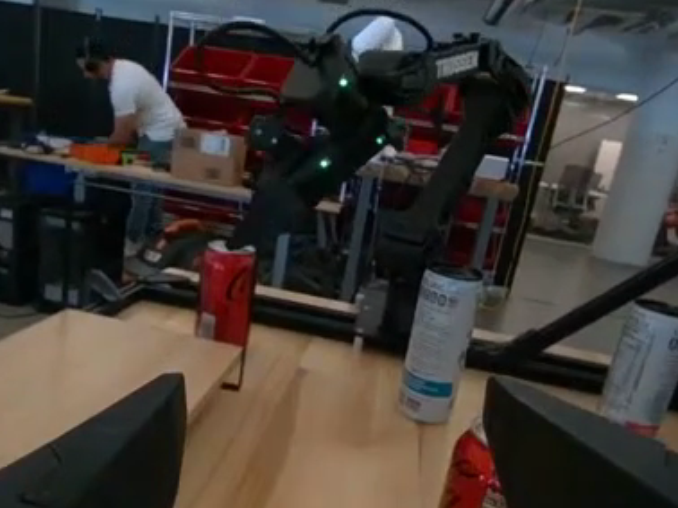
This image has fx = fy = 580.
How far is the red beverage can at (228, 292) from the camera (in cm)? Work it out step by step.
Real size ≈ 5.4 cm
Opposite edges: (199, 290), (251, 295)
Apparent size = √((251 - 199)² + (295 - 290)²) = 52 px
Distance = focal length × real size / apparent size = 580 × 5.4 / 52 = 60.2 cm
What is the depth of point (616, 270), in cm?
442.3
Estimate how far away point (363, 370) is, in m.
0.691
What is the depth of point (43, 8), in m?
4.036
